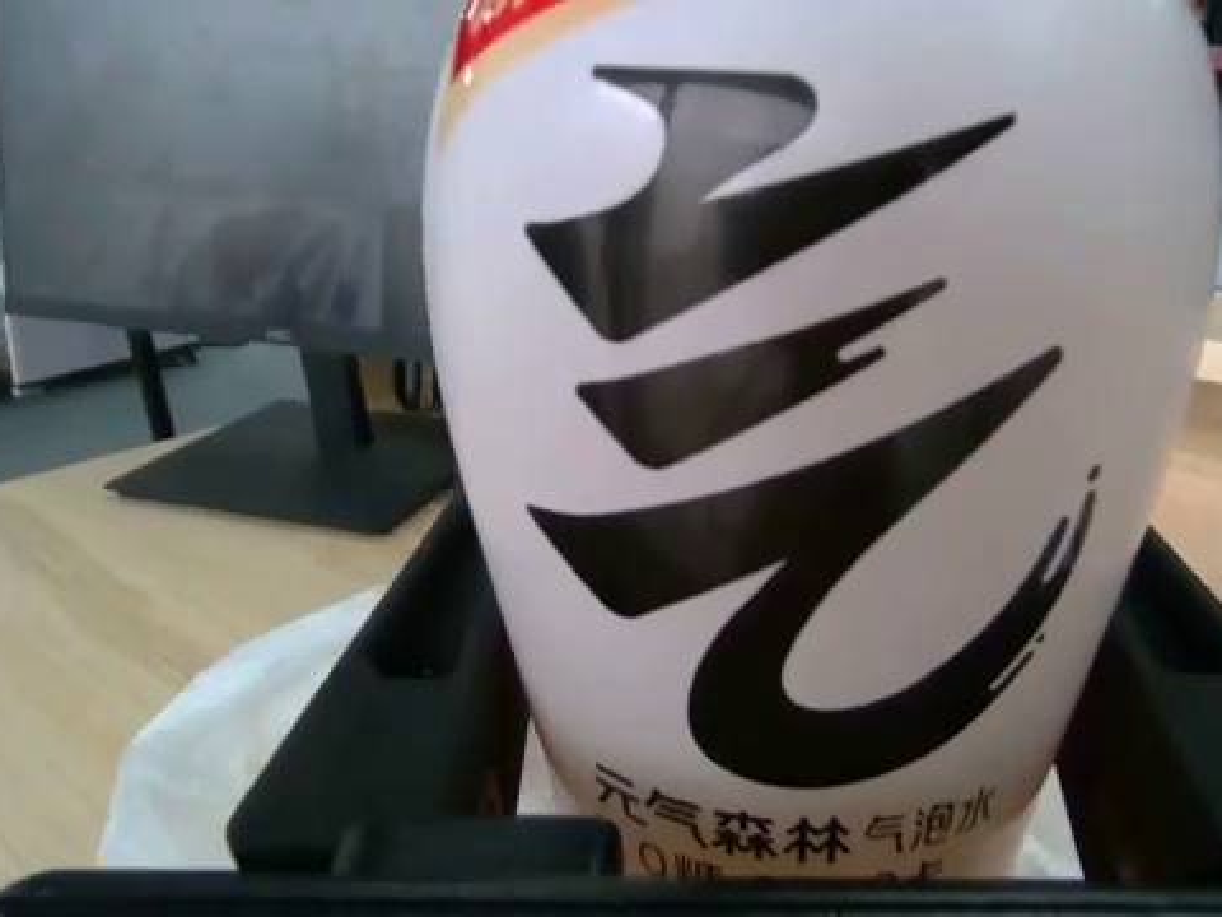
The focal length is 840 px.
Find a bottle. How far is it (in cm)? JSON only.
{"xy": [821, 434], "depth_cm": 5.8}
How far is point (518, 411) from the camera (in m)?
0.064
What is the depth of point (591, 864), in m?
0.060
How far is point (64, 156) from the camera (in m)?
0.579
